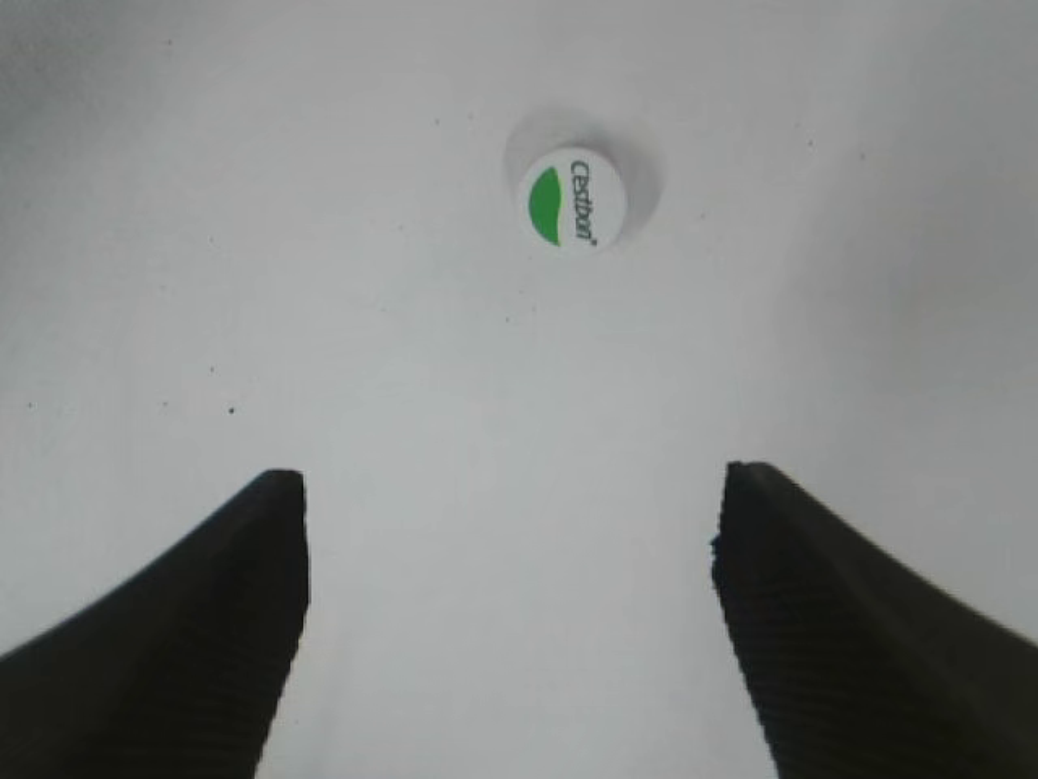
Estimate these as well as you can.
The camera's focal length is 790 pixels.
Estimate the white cap @ (571, 193)'s real width, not how big it looks in the image.
=> 27 mm
Please report the distance between the lens and the white cap @ (571, 193).
=> 206 mm
